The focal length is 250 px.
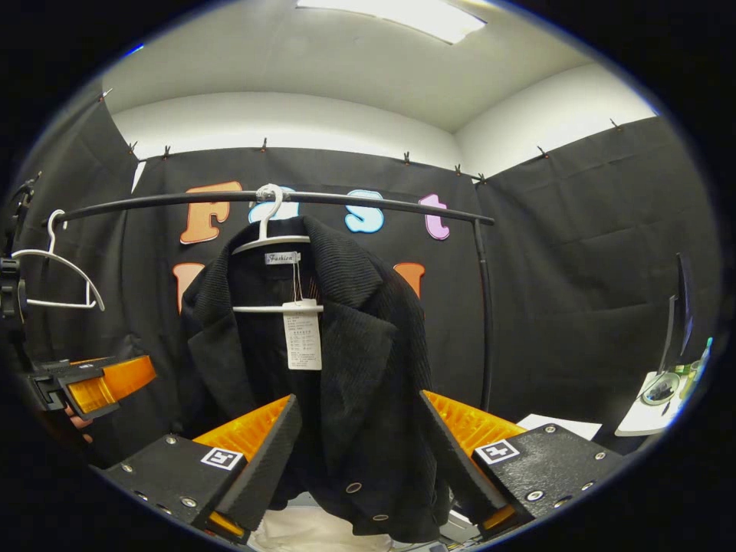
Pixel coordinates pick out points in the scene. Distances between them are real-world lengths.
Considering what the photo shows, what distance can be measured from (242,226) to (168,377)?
94.5 centimetres

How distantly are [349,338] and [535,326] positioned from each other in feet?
4.714

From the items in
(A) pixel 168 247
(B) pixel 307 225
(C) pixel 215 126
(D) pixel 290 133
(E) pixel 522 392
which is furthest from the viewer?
(D) pixel 290 133

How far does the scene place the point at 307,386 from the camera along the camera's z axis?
0.296m

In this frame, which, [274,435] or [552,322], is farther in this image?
[552,322]

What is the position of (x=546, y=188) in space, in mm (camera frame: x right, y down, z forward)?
(1237, -689, 1258)

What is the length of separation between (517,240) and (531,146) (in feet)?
4.238

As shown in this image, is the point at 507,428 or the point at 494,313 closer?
the point at 507,428

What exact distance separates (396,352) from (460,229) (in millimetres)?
1543

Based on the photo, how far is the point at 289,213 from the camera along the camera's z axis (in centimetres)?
119.0

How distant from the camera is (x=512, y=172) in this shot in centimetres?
155.7

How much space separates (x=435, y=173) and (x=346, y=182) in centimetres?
78.5

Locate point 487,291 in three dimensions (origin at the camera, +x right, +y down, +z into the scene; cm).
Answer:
(27.4, 3.9, 51.2)

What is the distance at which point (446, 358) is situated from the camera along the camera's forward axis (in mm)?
1307

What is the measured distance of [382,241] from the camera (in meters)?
1.338

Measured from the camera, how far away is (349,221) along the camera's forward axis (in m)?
1.310

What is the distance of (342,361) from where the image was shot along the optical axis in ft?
0.736

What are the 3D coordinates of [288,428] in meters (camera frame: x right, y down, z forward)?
(-0.045, 0.101, 0.112)

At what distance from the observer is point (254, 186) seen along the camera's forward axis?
1.178m

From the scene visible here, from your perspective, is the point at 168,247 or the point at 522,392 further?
the point at 522,392

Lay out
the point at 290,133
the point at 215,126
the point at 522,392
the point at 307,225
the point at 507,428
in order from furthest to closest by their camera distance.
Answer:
the point at 290,133 > the point at 215,126 > the point at 522,392 > the point at 307,225 > the point at 507,428

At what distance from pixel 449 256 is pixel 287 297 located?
1324 millimetres

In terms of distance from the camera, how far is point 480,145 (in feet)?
7.704
